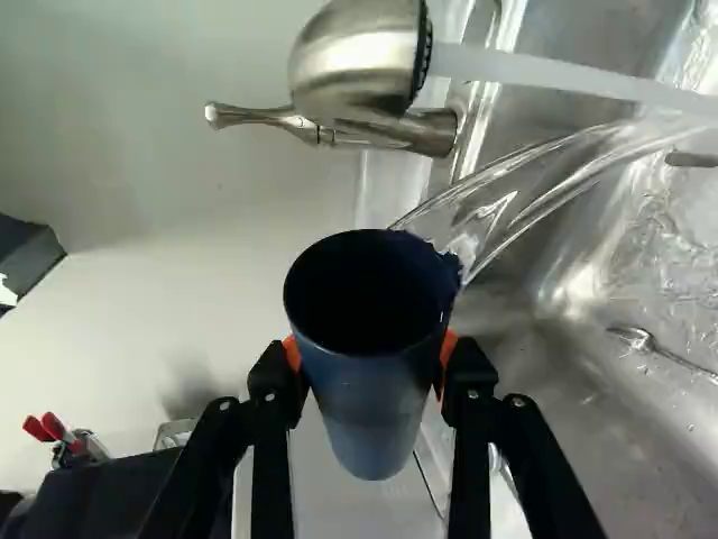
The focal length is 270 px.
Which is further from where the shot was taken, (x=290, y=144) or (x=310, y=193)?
(x=310, y=193)

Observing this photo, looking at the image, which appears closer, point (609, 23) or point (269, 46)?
point (609, 23)

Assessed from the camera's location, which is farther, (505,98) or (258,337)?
(258,337)

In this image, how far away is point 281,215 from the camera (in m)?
0.441

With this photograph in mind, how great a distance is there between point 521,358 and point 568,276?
5.84 inches

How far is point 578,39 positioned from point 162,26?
1.434ft

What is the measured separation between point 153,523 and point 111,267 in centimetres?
48.1

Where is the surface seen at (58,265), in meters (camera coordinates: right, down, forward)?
(-0.461, -0.024, 0.388)

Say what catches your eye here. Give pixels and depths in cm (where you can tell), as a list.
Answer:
- separate stream (539, 76): 11.9 cm
- small fork-like utensil (635, 337): 34.1 cm
- dark blue cup (375, 410)

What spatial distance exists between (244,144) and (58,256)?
1.022 feet

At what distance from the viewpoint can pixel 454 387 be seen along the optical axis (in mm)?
126

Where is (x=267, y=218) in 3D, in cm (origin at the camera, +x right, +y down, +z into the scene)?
(-16.5, -10.3, 43.7)

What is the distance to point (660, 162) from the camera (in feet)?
0.990

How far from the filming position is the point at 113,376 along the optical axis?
1.727 feet

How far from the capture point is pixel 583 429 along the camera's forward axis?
310mm

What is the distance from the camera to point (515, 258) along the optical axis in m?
0.409

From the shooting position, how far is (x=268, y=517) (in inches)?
3.19

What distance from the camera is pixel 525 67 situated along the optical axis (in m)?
0.116
